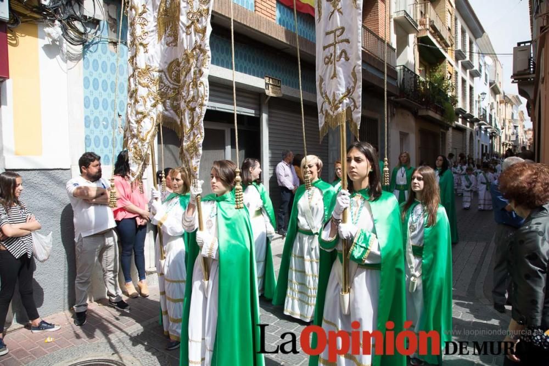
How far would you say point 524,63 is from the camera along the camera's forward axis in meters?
13.2

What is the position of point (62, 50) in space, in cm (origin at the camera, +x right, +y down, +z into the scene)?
(-264, -165, 458)

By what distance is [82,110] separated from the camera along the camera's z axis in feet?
15.7

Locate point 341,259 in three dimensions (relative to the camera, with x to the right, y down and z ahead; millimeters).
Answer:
(483, 553, 2664)

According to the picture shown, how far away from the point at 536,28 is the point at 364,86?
5154 mm

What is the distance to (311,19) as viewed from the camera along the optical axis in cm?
1011

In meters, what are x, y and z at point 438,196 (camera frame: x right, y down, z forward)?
(1.57, 0.13, 3.53)

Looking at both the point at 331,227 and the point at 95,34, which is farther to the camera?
the point at 95,34

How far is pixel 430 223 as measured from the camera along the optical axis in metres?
3.41

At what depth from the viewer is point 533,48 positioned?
14117mm

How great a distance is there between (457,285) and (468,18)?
27.6m

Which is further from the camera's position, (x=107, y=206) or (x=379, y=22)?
(x=379, y=22)

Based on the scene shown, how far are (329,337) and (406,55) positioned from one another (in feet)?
52.5

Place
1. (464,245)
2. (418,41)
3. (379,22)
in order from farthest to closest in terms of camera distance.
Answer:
(418,41) > (379,22) > (464,245)

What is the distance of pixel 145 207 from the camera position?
16.8 feet

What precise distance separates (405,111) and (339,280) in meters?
14.9

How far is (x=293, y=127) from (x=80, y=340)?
714 cm

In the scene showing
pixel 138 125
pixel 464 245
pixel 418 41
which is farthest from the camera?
pixel 418 41

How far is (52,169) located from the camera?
4.49 m

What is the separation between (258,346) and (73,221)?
120 inches

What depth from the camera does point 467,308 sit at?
4676 mm

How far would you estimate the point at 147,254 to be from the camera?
218 inches

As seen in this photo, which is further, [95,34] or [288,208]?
[288,208]
